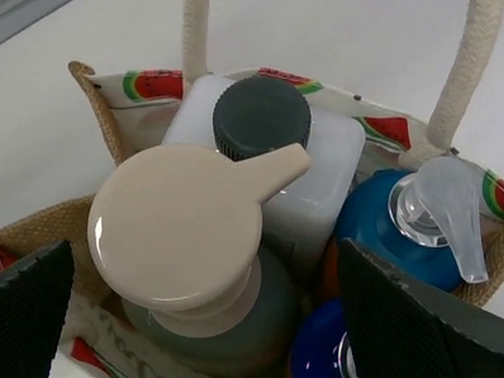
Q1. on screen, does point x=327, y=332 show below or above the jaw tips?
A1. Below

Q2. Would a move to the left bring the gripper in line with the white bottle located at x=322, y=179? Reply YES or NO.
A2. NO

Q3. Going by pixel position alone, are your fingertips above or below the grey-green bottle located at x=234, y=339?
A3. Above

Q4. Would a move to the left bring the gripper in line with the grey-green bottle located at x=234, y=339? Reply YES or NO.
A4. NO

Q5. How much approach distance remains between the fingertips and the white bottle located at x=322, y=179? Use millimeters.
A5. Approx. 40 mm

